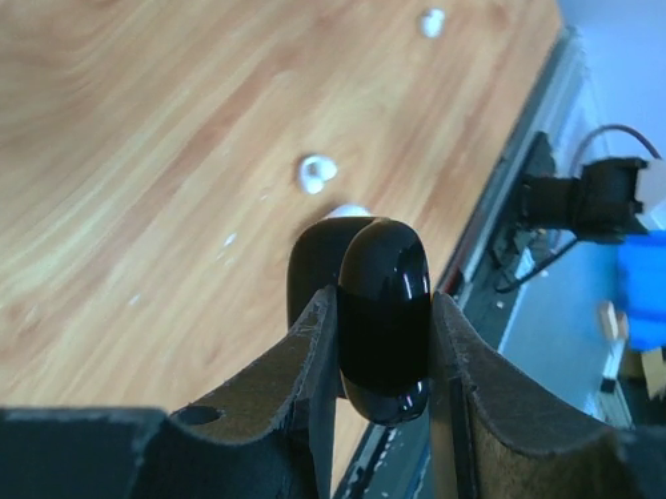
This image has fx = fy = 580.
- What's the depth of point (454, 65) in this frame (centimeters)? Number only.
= 55.5
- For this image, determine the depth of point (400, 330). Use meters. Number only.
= 0.135
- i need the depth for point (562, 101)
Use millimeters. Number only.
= 766
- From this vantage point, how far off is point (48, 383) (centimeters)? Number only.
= 29.5
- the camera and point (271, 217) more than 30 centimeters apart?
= yes
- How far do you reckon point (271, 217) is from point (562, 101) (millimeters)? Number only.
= 550
